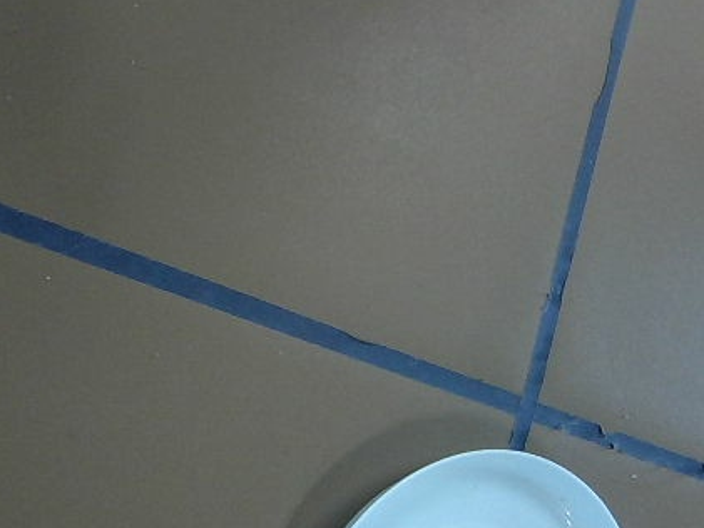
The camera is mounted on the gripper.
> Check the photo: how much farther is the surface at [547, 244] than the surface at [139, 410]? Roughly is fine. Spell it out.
Ninety-four millimetres.
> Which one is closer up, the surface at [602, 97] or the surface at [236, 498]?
The surface at [236, 498].
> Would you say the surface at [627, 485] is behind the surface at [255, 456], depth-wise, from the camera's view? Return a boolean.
True
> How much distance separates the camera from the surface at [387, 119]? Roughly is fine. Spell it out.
Three hundred fifty-one millimetres.
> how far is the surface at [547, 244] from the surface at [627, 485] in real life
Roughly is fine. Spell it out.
One hundred thirty-four millimetres.
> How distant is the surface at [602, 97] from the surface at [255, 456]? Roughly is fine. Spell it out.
Two hundred fifty-four millimetres.
